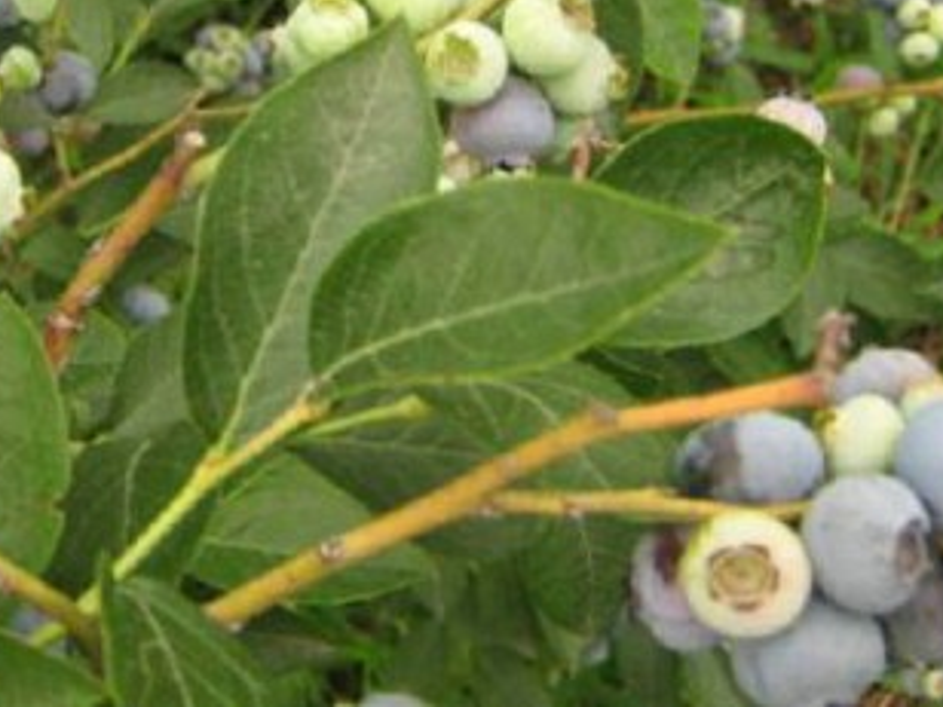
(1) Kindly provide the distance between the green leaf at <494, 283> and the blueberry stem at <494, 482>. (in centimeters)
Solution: I get 3.2 centimeters.
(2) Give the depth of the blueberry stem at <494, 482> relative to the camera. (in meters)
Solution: Estimated at 0.319 meters.
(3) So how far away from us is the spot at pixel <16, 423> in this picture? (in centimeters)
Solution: 32.7 centimeters.
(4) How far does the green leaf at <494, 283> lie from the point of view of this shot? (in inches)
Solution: Close to 11.7 inches.
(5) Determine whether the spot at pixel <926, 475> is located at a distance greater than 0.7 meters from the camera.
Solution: no
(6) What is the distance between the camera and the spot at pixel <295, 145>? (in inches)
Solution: The spot at pixel <295, 145> sits about 12.9 inches away.
